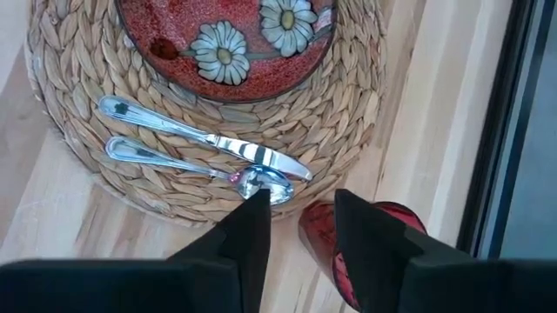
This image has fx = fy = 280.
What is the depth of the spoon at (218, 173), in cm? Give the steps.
Real size ≈ 17.8 cm
Endpoints: (106, 148), (292, 190)
Size in the image = √((292 - 106)² + (190 - 148)²) = 191 px
Distance from the camera = focal length · real size / size in the image = 280 · 17.8 / 191 = 26.1 cm
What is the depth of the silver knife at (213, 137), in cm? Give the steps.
Real size ≈ 21.0 cm
Endpoints: (99, 101), (307, 168)
Size in the image = √((307 - 99)² + (168 - 101)²) = 219 px
Distance from the camera = focal length · real size / size in the image = 280 · 21.0 / 219 = 26.8 cm
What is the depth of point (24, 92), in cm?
25.2
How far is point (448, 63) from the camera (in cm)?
37.1
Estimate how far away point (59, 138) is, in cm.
25.7
